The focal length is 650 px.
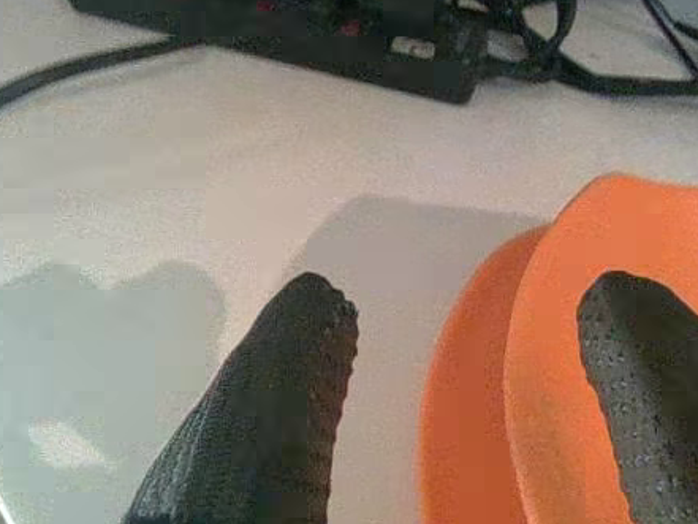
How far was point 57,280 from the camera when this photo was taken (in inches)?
8.67

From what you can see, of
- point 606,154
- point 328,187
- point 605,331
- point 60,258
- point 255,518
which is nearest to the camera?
point 255,518

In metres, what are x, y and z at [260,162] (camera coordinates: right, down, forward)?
(-0.038, -0.043, 0.286)

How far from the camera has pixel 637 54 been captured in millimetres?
436

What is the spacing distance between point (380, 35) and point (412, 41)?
0.059 ft

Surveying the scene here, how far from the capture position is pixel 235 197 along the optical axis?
265 mm

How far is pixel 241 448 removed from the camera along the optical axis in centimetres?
6.5

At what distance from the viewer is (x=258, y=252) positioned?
242 mm

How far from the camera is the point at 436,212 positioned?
273 mm

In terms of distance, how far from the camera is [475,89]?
0.37m

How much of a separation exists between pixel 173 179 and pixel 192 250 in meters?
0.04

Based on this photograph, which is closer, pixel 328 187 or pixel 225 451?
pixel 225 451

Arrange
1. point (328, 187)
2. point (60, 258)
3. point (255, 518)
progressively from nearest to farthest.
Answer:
1. point (255, 518)
2. point (60, 258)
3. point (328, 187)

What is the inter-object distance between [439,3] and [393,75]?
0.04 metres

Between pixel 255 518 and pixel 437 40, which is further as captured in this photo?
pixel 437 40

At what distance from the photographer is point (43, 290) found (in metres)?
0.22

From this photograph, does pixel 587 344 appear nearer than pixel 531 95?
Yes

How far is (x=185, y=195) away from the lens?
0.26 m

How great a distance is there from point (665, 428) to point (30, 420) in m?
0.17

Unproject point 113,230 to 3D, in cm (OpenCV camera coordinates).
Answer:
(-8.5, -1.1, 24.2)

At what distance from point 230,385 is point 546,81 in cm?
36.2

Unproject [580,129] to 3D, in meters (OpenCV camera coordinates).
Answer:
(0.130, -0.075, 0.350)
